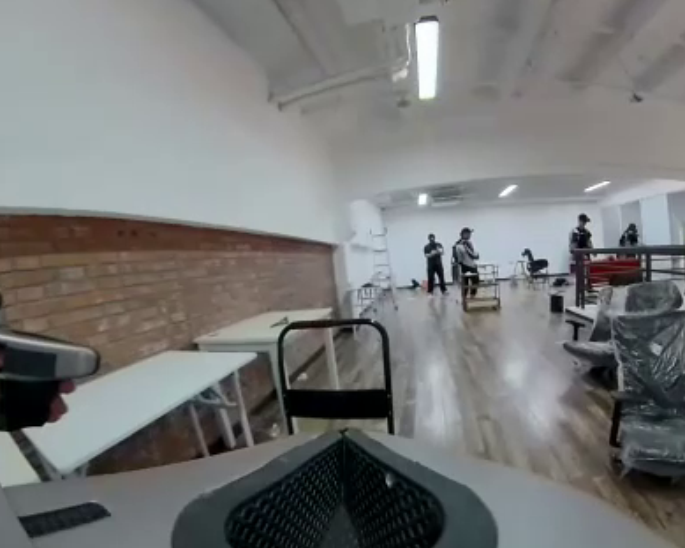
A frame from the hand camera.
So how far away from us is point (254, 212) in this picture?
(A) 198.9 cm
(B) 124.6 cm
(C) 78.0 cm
(A) 198.9 cm
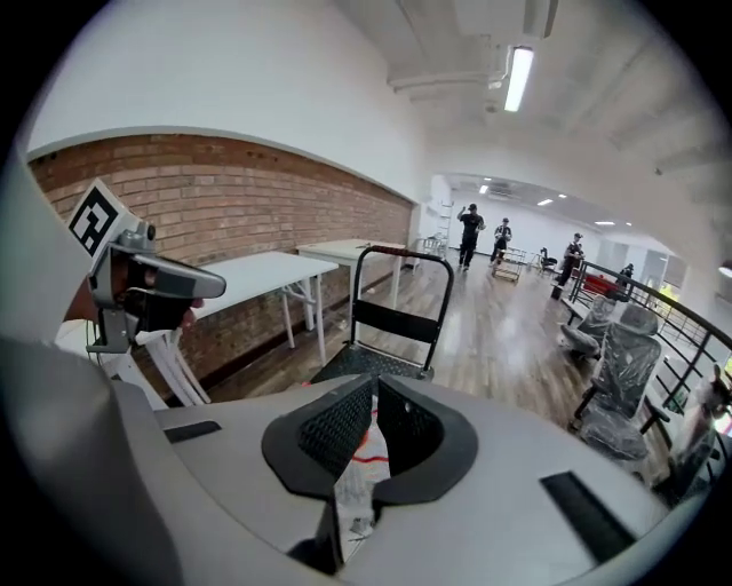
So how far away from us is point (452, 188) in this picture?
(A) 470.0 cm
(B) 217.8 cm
(A) 470.0 cm
